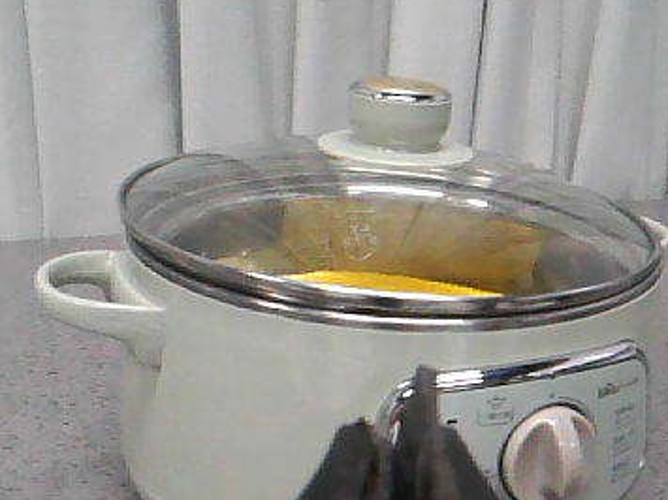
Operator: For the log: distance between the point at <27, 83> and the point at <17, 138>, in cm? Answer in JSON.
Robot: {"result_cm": 4.5}
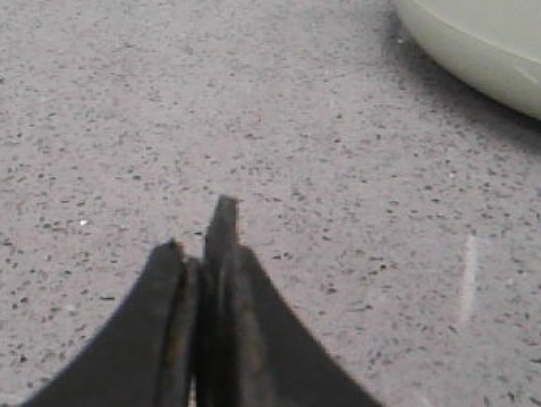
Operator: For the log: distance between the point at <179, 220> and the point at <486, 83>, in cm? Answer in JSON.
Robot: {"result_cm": 13.4}
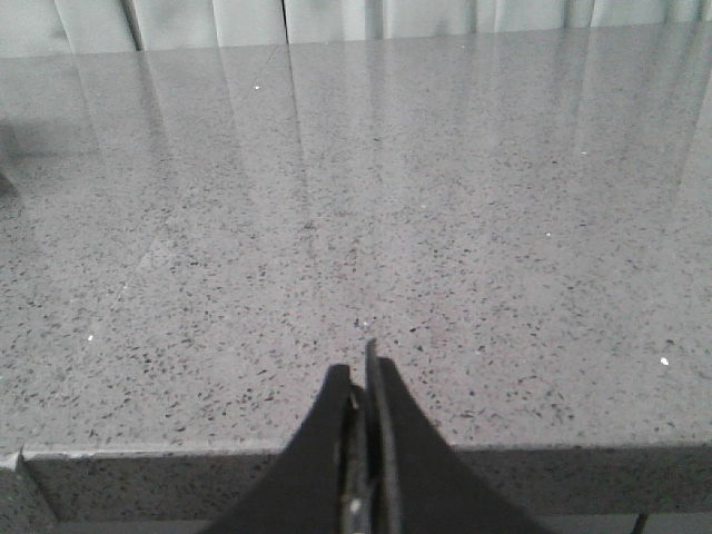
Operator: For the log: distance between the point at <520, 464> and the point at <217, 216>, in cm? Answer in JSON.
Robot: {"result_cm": 21.5}
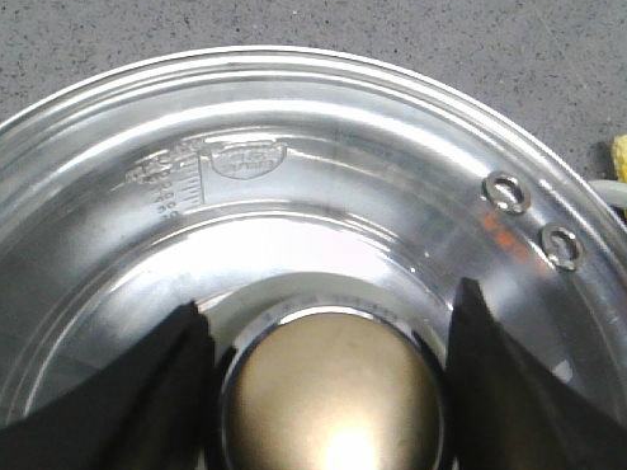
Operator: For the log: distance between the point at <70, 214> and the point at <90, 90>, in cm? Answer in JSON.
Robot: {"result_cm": 3.8}
